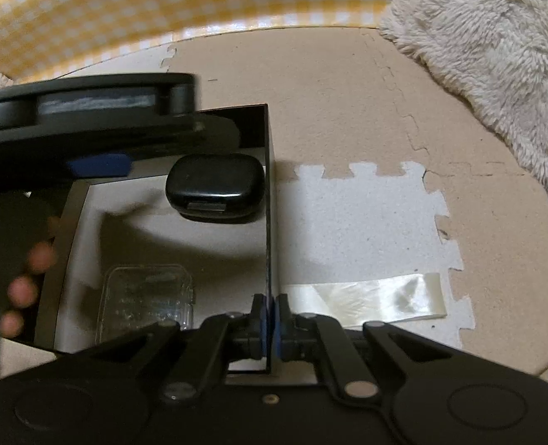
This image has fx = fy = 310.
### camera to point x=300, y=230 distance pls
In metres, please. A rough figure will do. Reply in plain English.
The z-distance from the camera to point x=300, y=230 is 0.24 metres.

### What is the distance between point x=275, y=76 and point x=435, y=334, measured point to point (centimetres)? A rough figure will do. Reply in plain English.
The direct distance between point x=275, y=76 and point x=435, y=334 works out to 31 centimetres.

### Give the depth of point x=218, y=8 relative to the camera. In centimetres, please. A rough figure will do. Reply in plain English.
Point x=218, y=8 lies at roughly 38 centimetres from the camera.

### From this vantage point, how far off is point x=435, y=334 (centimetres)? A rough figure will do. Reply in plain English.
Along the camera's viewing axis, point x=435, y=334 is 19 centimetres out.

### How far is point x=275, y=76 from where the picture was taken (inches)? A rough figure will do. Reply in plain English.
Point x=275, y=76 appears at a camera distance of 13 inches.

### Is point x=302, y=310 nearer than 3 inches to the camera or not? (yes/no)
No

